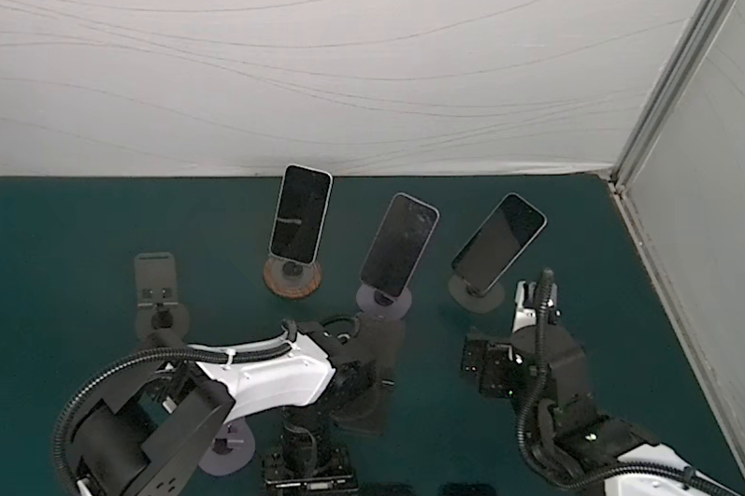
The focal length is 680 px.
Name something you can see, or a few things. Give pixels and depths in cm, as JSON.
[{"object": "grey round stand", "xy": [161, 321], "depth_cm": 105.8}, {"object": "wooden round stand", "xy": [293, 280], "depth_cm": 110.0}, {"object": "phone on wooden stand", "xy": [309, 188], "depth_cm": 100.8}]
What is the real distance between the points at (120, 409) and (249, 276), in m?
0.57
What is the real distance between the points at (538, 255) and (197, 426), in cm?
65.6
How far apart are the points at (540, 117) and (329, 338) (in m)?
0.69
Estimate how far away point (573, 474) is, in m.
0.62
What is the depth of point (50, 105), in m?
1.17
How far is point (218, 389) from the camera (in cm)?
55.3
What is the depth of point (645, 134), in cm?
118.3
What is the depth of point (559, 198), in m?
1.24
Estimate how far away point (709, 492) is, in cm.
54.3
